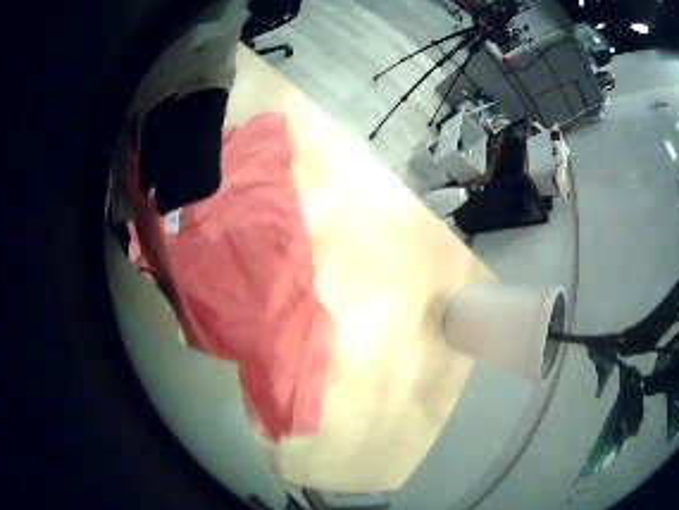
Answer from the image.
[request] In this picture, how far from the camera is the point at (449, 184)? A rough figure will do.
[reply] approx. 101 cm
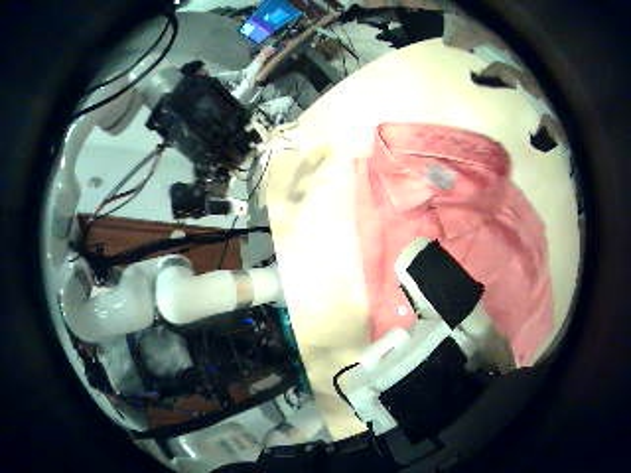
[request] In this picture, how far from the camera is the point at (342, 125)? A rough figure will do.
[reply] approx. 27 cm
